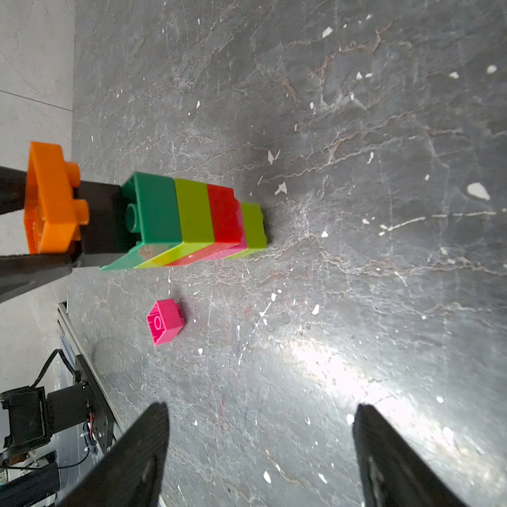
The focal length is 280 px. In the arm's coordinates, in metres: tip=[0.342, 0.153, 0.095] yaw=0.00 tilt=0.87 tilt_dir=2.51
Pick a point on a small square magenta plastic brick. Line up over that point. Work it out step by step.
Small square magenta plastic brick: at (165, 321)
Going straight down, the gripper lands at: (374, 354)
Gap right in the image: about -0.198 m
Gap up in the image: about -0.011 m (measured in the arm's xy plane; from this camera angle, the point appears above the landing spot)
Image right, in the arm's axes = (cos(yaw), sin(yaw)) = (cos(0.00), sin(0.00)) = (1.000, 0.000)
Image up, in the arm's axes = (-sin(yaw), cos(yaw)) = (0.000, 1.000)
Move = gap right * image right + gap up * image up = -0.198 * (1.000, 0.000) + (-0.011) * (0.000, 1.000) = (-0.198, -0.011) m
New position = tip + move = (0.342, 0.153) + (-0.198, -0.011) = (0.144, 0.142) m
Length of the move = sqrt((-0.198)^2 + (-0.011)^2) = 0.198 m
Lined up to begin with (within 0.02 m)? 0.198 >= 0.02, so no
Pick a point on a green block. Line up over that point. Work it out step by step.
Green block: at (148, 191)
Going straight down, the gripper lands at: (374, 354)
Gap right in the image: about -0.064 m
Gap up in the image: about 0.077 m
Image right, in the arm's axes = (cos(yaw), sin(yaw)) = (cos(0.00), sin(0.00)) = (1.000, 0.000)
Image up, in the arm's axes = (-sin(yaw), cos(yaw)) = (0.000, 1.000)
Move = gap right * image right + gap up * image up = -0.064 * (1.000, 0.000) + 0.077 * (0.000, 1.000) = (-0.064, 0.077) m
New position = tip + move = (0.342, 0.153) + (-0.064, 0.077) = (0.278, 0.230) m
Length of the move = sqrt((-0.064)^2 + 0.077^2) = 0.100 m
Lined up to begin with (within 0.02 m)? 0.100 >= 0.02, so no
